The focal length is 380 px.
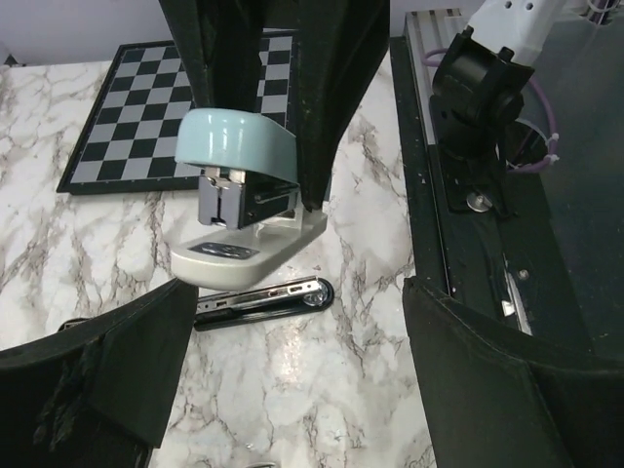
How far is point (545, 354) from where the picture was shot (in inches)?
2.97

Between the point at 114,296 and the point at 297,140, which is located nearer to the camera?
the point at 297,140

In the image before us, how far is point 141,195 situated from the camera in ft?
1.672

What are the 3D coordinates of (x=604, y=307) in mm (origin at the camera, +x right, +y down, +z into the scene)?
(291, 69, 380)

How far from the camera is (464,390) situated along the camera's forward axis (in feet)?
0.296

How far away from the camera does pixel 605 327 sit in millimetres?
371

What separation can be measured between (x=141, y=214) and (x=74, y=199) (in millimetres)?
108

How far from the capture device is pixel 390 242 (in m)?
0.442

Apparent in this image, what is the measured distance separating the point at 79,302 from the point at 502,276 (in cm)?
47.6

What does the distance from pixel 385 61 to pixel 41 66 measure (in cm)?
61.5

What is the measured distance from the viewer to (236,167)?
0.102 meters

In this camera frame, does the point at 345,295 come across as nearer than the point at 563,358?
No

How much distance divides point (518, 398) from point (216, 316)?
35.8cm

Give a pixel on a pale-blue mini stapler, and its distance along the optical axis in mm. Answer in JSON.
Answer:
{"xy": [234, 141], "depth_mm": 102}

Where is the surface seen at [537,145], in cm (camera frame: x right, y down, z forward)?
(28.9, -12.0, 49.0)

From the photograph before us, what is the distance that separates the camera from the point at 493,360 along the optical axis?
0.076 metres

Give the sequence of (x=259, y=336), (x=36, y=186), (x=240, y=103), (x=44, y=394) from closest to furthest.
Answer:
(x=44, y=394)
(x=240, y=103)
(x=259, y=336)
(x=36, y=186)

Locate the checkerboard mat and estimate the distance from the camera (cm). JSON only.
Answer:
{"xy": [127, 107], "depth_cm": 57.1}

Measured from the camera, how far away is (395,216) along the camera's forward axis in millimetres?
459
